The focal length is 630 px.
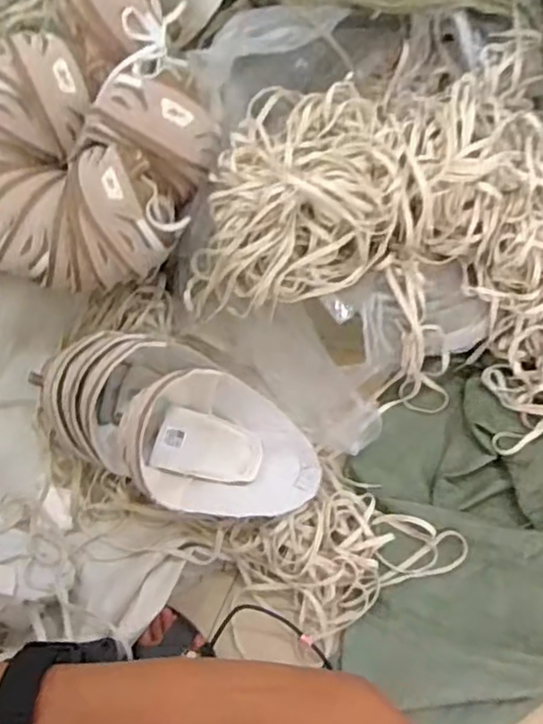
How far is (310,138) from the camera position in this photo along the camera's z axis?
0.76 m

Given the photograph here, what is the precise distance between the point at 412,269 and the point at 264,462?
0.955 ft

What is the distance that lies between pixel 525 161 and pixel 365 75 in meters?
0.29

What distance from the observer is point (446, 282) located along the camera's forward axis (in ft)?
2.68

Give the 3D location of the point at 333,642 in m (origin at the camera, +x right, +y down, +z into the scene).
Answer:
(0.074, 0.336, 0.742)

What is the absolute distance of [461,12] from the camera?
0.88 metres

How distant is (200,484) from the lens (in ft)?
2.47

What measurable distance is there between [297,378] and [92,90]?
44.3 centimetres

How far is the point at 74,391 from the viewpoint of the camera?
756 millimetres

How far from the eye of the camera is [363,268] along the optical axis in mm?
780

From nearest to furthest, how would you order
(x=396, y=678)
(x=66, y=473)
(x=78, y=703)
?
(x=78, y=703) → (x=396, y=678) → (x=66, y=473)

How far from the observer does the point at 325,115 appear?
785 millimetres

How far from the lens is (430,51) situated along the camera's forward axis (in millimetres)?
948

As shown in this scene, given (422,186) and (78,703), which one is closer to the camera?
(78,703)

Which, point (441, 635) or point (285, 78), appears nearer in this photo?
point (441, 635)

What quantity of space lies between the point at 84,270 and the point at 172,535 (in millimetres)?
349

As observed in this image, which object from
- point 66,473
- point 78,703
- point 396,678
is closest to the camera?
point 78,703

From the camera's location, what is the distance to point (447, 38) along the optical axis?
905 mm

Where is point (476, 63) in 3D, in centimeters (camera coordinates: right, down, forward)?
(26.0, -38.0, 87.3)

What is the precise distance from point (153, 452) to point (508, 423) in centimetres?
46.4

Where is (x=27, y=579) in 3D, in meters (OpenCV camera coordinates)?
(-0.309, 0.274, 0.763)

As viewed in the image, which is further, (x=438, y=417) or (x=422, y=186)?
(x=438, y=417)

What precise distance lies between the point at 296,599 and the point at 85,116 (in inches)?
25.55
